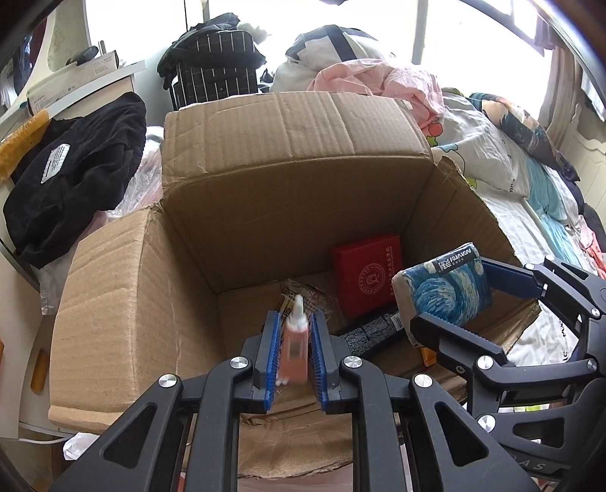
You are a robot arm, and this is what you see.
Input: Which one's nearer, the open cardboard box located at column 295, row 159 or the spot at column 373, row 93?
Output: open cardboard box located at column 295, row 159
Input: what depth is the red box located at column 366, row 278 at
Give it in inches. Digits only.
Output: 8.5
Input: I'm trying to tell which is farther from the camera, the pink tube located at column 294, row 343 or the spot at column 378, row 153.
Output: spot at column 378, row 153
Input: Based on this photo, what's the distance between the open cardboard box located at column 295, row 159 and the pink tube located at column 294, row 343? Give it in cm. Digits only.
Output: 12.2
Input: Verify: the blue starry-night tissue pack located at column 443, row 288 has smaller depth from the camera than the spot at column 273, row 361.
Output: no
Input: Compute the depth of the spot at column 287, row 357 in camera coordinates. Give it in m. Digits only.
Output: 0.110
